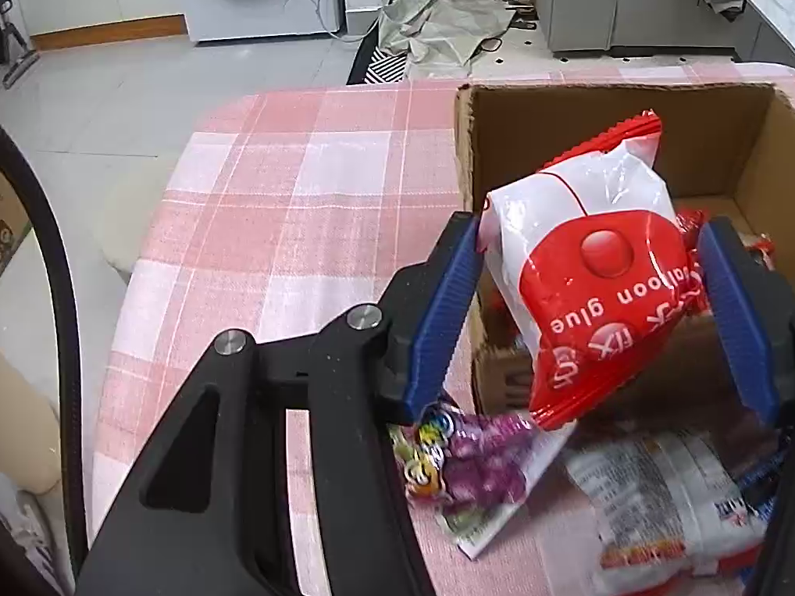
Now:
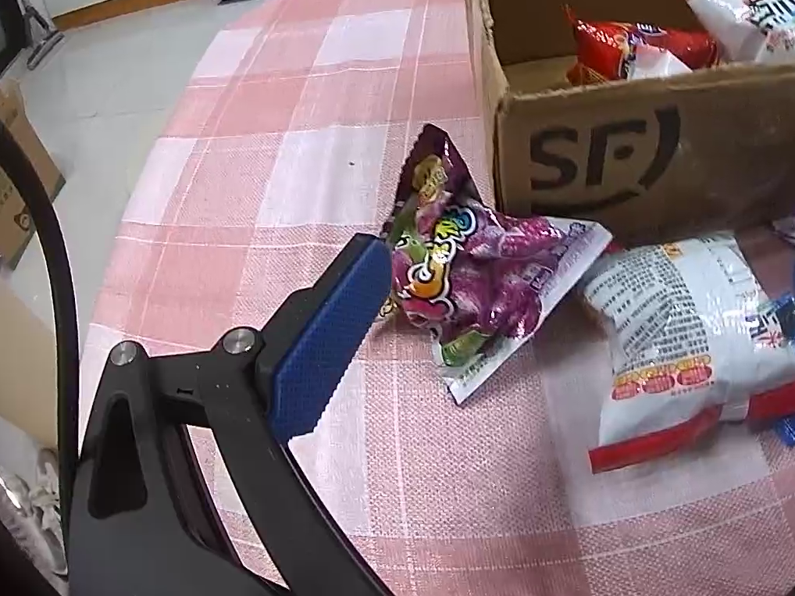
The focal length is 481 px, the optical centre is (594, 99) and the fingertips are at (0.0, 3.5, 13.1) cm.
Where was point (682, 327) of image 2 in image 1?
[660, 515]
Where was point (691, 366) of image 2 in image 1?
[668, 545]
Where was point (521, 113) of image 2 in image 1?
[495, 362]
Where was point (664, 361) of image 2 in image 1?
[645, 541]
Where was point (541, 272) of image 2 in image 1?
[519, 451]
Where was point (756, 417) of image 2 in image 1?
[724, 572]
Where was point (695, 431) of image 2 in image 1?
[672, 585]
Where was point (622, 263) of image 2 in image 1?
[608, 456]
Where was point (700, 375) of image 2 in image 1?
[675, 551]
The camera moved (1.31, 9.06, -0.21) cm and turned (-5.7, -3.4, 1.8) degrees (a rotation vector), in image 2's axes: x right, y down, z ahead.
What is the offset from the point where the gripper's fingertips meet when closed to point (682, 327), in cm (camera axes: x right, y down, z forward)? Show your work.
In image 1: (660, 515)
Lens distortion: too large to triangulate
Depth ≈ 18.7 cm
Right of the camera ≈ 3.8 cm
Down from the camera ≈ 9.8 cm
Offset = (right, down, depth) − fingertips = (3.8, 9.8, 18.7) − (0.0, 3.5, 13.1) = (3.8, 6.3, 5.6) cm
Between the fingers? no
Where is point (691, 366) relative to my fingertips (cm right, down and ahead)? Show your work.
In image 1: (668, 545)
Lens distortion: too large to triangulate
Depth ≈ 17.6 cm
Right of the camera ≈ 4.1 cm
Down from the camera ≈ 11.2 cm
Offset = (right, down, depth) − fingertips = (4.1, 11.2, 17.6) − (0.0, 3.5, 13.1) = (4.1, 7.7, 4.5) cm
Between the fingers? no
